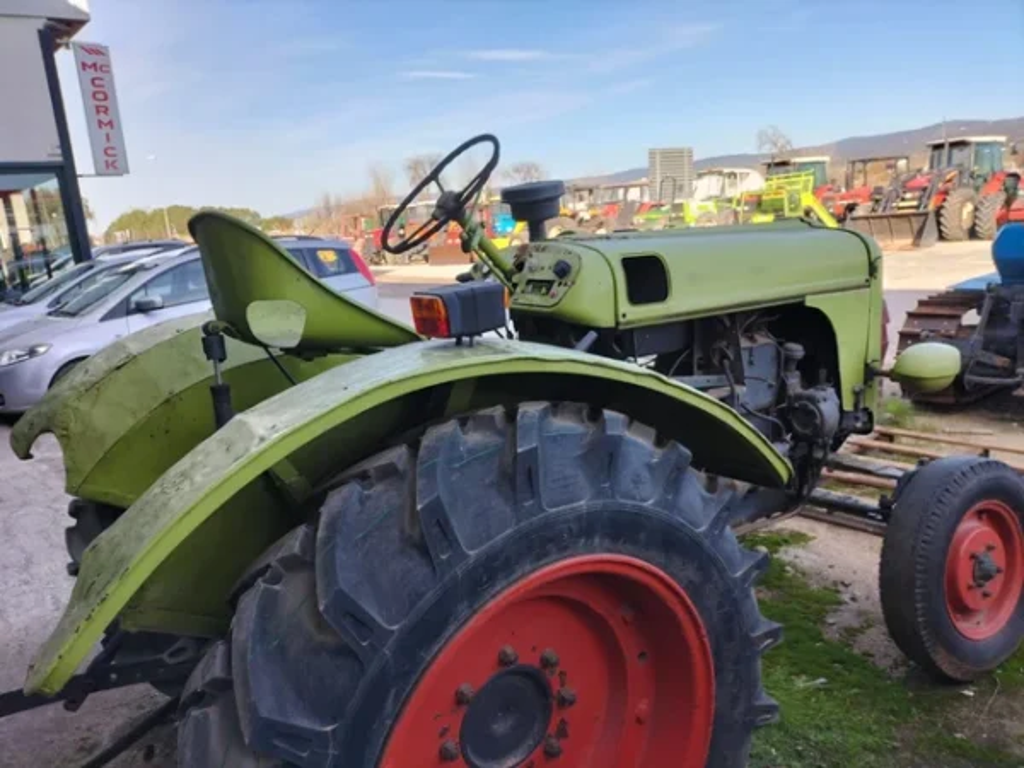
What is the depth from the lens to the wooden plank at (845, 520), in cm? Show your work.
Edges: (800, 510), (883, 531)
Real size across the line of sight ≈ 36.4 cm
Apparent size = √((883 - 800)² + (531 - 510)²) = 86 px
Focal length ≈ 850 px
Depth = focal length · real size / apparent size = 850 · 36.4 / 86 = 359.8 cm
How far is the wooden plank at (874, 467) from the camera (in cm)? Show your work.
Edges: (828, 458), (908, 472)
Real size across the line of sight ≈ 32.0 cm
Apparent size = √((908 - 828)² + (472 - 458)²) = 81 px
Depth = focal length · real size / apparent size = 850 · 32.0 / 81 = 335.8 cm
